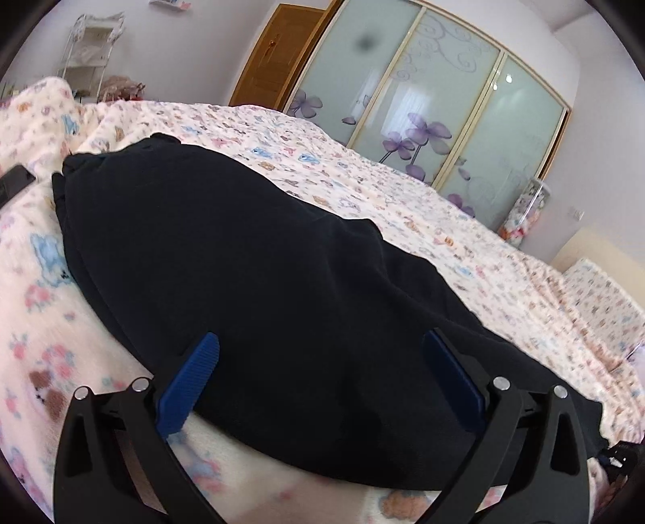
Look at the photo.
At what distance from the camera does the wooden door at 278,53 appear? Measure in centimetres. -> Maybe 208.2 centimetres.
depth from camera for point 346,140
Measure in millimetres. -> About 2013 millimetres from the camera.
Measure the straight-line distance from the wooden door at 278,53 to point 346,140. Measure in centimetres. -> It comes to 154.5 centimetres.
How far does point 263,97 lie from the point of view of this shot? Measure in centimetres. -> Roughly 229.8 centimetres.
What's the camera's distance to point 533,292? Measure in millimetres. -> The camera is 646 millimetres from point 533,292.
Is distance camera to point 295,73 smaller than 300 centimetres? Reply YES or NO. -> YES
